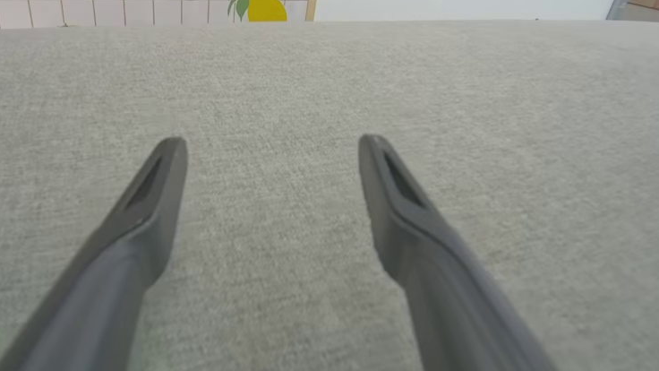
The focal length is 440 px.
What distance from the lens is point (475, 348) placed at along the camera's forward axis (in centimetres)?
9.0

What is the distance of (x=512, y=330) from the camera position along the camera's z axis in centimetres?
8.9

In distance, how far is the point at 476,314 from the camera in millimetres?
94

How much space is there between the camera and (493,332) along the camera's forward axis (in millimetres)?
91
